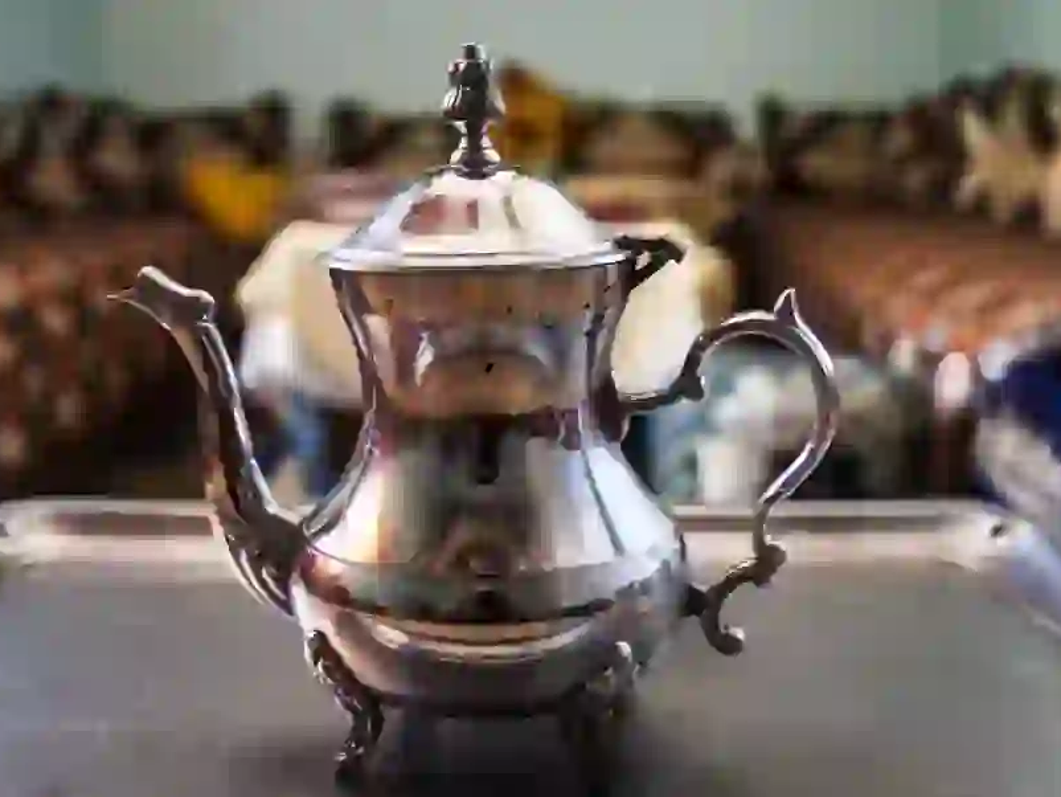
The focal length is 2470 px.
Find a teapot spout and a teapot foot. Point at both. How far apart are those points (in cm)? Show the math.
Teapot spout: pixel (226, 441), depth ~ 80.3 cm
Teapot foot: pixel (599, 719), depth ~ 77.6 cm
Gap in the image plane ~ 14.8 cm
Depth gap = 80.3 - 77.6 = 2.7 cm
Straight-line distance = sqrt(gap in the image plane**2 + depth gap**2) = sqrt(14.8**2 + 2.7**2) = 15.0 cm
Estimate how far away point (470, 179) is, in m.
0.781
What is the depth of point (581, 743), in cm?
77.3
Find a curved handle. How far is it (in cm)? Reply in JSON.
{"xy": [787, 482], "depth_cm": 79.9}
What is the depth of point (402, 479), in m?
0.770
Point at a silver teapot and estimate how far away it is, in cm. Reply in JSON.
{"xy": [479, 460], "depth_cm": 76.3}
